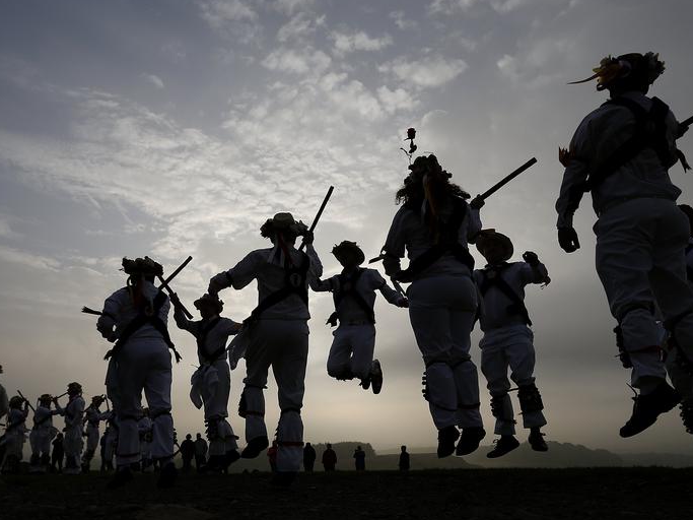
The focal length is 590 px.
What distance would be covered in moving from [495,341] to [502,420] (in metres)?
1.17

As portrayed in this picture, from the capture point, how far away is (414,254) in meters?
6.70

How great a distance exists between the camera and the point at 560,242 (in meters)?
4.98

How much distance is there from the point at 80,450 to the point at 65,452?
0.55 m

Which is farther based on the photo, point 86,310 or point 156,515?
point 86,310

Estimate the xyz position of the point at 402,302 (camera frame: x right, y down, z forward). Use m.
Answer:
(0.90, 0.68, 9.53)

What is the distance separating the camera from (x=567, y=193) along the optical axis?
4.96m

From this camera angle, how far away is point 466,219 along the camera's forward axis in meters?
6.77

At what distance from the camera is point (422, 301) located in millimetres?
6428

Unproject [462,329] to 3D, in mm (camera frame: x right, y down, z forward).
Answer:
(1300, 782, 6609)

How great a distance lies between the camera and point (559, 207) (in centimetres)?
501

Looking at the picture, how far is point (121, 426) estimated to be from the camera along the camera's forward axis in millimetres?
7092

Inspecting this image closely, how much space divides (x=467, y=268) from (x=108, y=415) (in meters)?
19.1

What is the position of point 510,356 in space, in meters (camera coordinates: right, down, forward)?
(2.43, 1.43, 8.69)

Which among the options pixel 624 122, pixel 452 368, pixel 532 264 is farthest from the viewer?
pixel 532 264

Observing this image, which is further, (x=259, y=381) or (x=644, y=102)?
(x=259, y=381)

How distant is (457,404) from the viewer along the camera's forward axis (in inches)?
251

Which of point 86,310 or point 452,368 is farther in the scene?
point 86,310

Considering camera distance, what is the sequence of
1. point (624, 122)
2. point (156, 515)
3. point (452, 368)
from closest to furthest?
point (156, 515)
point (624, 122)
point (452, 368)

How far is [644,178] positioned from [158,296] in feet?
19.0

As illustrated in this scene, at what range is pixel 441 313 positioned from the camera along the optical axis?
6.41 metres

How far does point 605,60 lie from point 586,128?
76 centimetres

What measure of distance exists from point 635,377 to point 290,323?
3.88 meters
